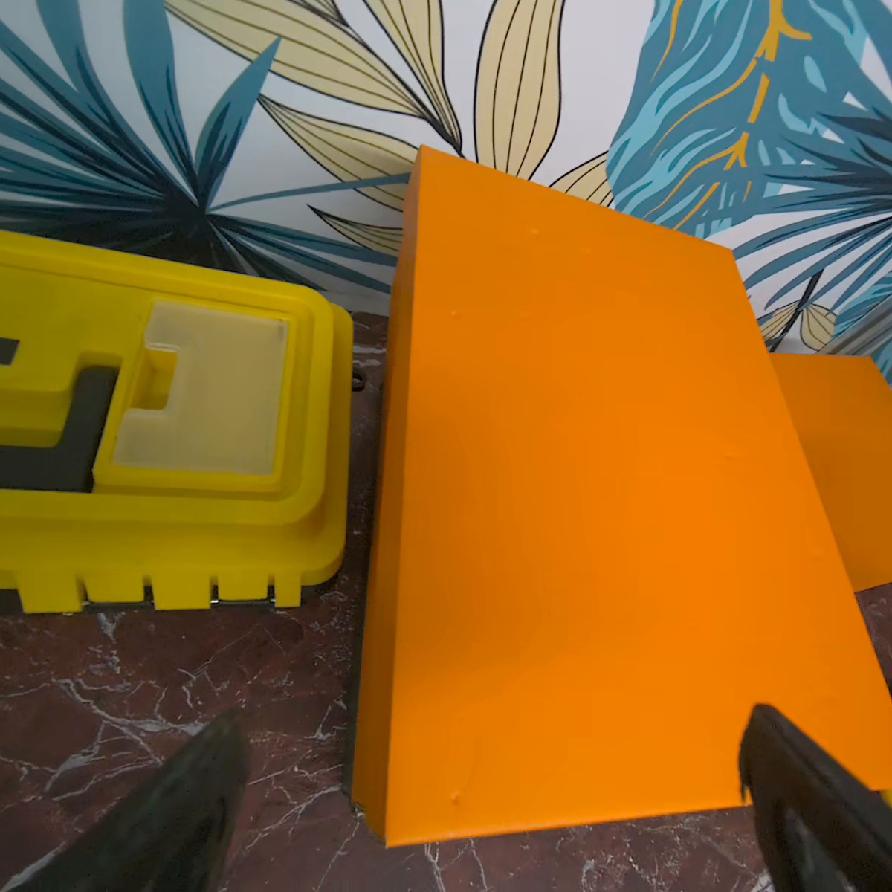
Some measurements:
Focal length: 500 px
How much farther forward along the gripper's axis is the yellow toolbox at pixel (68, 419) than the fingertips?
Estimated 14.9cm.
Should the hand be moved left or right to match up with the yellow toolbox?
Left.
How far forward along the approach axis does the orange box at pixel (608, 586) sit relative to the gripper's fingertips?
Roughly 11.2cm.
How far sideways must you move the gripper to be aligned with the orange box at pixel (608, 586)?
Estimate: 5.1cm right.
